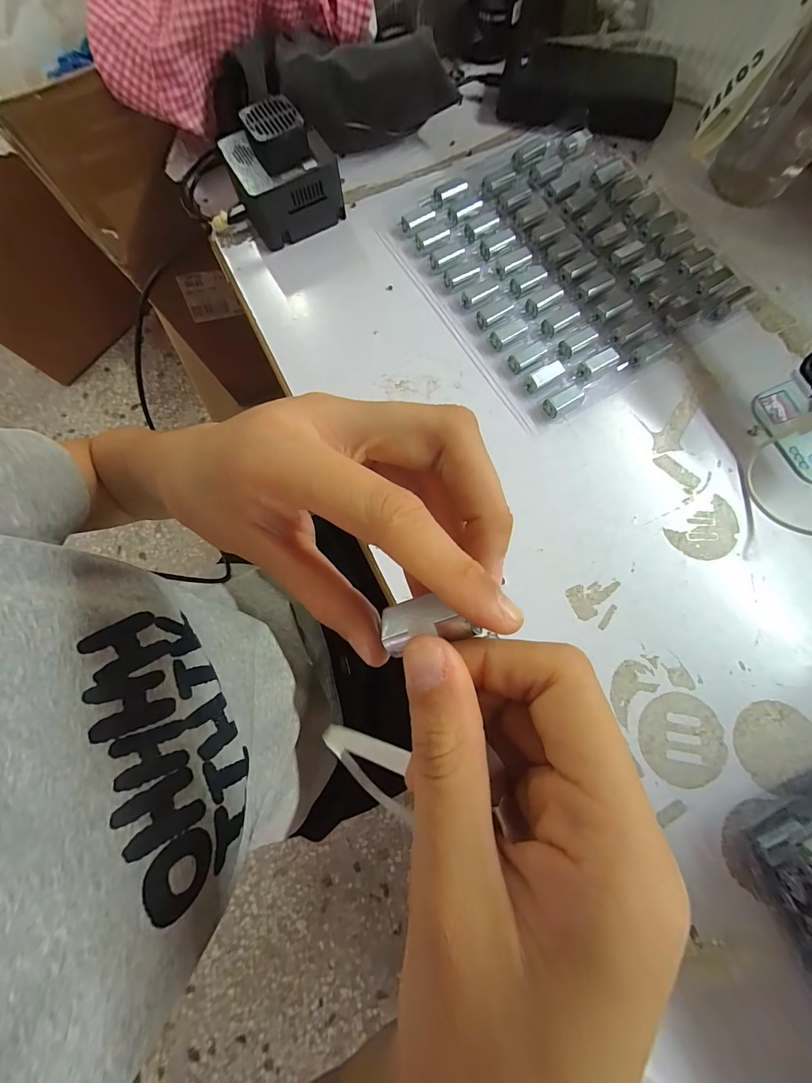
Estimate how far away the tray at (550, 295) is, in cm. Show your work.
Endpoints: (486, 156), (644, 366)
Real size ≈ 22.5 cm
Size in pixels = √((644 − 486)² + (366 − 156)²) = 263 px
Focal length ≈ 370 px
Depth = focal length × real size / size in pixels = 370 × 22.5 / 263 = 31.7 cm
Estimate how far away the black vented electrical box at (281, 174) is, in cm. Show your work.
Endpoints: (252, 103), (313, 235)
Real size ≈ 12.3 cm
Size in pixels = √((313 − 252)² + (235 − 103)²) = 145 px
Depth = focal length × real size / size in pixels = 370 × 12.3 / 145 = 31.4 cm
